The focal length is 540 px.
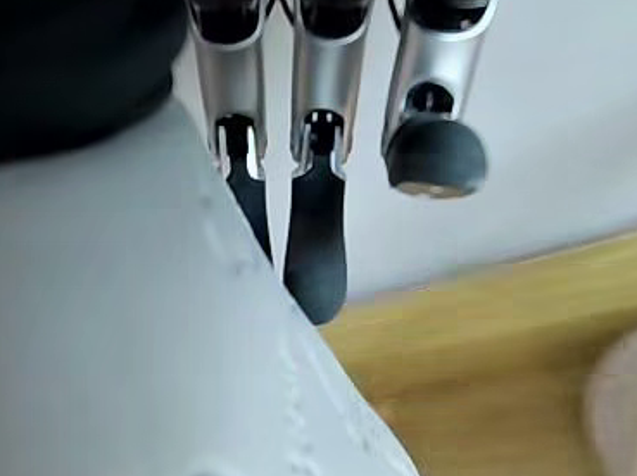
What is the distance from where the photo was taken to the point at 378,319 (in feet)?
1.282

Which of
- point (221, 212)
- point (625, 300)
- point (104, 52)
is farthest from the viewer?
point (625, 300)

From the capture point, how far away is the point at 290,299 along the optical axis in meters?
0.099

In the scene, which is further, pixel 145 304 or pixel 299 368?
pixel 299 368

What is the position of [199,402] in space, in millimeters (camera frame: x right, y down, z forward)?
(-14, 20, 62)

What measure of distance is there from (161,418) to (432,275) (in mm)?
347

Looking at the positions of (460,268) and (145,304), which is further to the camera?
(460,268)

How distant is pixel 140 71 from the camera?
0.214ft

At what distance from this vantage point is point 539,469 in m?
0.315

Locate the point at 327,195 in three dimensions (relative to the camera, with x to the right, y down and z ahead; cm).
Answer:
(0.2, -1.1, 15.0)

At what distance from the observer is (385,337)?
389mm

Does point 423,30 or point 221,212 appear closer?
point 221,212

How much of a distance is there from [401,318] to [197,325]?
1.074 feet

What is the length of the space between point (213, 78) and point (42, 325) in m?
0.092

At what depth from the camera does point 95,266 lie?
6.1 cm

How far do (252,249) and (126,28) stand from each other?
1.65 inches

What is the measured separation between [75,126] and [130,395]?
0.035 meters

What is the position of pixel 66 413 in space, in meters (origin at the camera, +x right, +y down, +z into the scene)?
(-0.024, 0.017, 0.049)

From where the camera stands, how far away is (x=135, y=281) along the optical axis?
0.211ft

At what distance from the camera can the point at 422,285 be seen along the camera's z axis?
0.392m

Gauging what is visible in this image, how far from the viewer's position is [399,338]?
1.267 feet

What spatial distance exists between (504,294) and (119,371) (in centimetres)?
34.4

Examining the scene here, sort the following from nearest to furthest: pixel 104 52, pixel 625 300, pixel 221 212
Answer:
pixel 104 52 < pixel 221 212 < pixel 625 300
